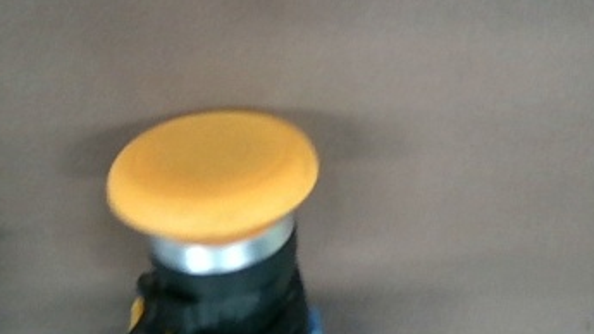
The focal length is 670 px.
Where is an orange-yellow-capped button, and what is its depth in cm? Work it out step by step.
Pixel: (212, 178)
Opposite edges: (109, 177), (315, 177)
Apparent span = 315 − 109 = 206 px
Real span ≈ 3.8 cm
Distance = focal length × real span / apparent span = 670 × 3.8 / 206 = 12.4 cm
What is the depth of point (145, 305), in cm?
13.7
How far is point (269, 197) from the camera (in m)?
0.118
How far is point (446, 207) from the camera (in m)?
0.155
